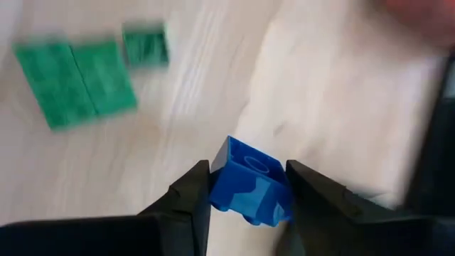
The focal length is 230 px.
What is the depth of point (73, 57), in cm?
16.4
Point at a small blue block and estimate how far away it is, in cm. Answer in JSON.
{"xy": [252, 188], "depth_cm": 9.0}
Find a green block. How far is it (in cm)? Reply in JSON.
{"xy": [45, 57], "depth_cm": 15.8}
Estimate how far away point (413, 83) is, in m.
0.347
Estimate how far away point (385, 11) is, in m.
0.289
